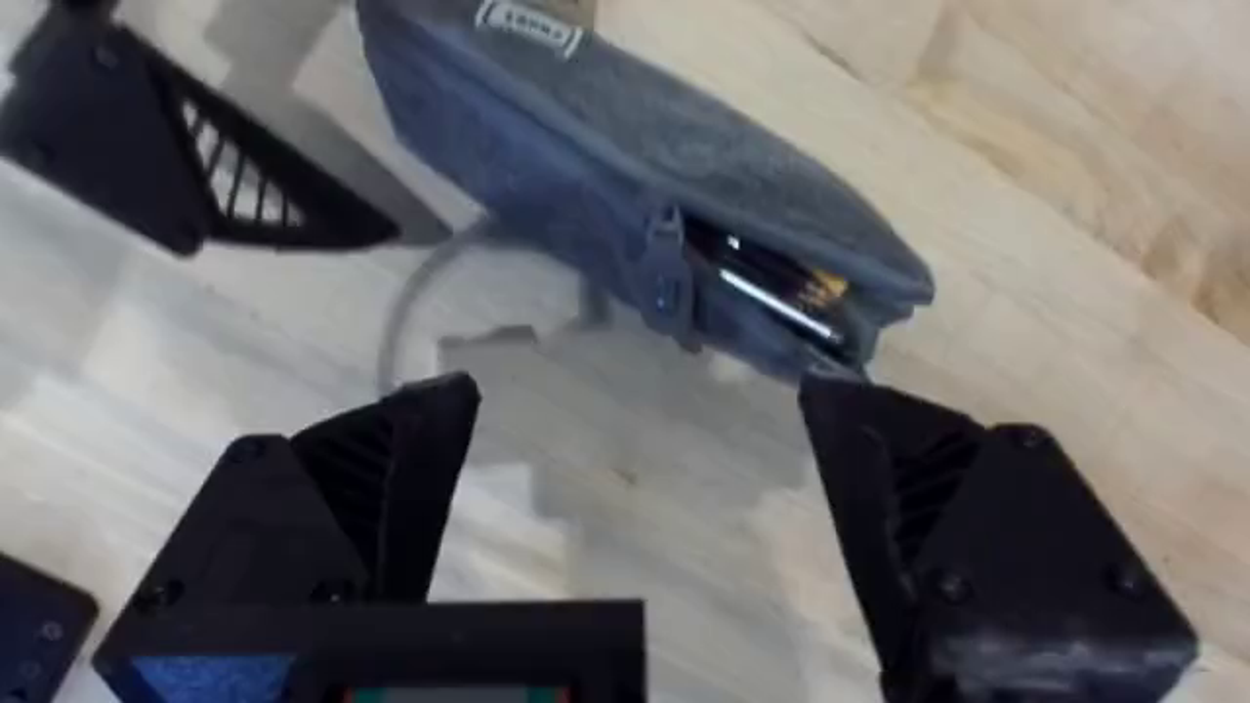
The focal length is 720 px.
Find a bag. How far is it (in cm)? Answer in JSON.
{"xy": [608, 137], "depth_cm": 22.2}
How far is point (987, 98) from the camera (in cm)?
32.5
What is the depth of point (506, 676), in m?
0.09
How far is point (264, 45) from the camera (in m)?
0.29
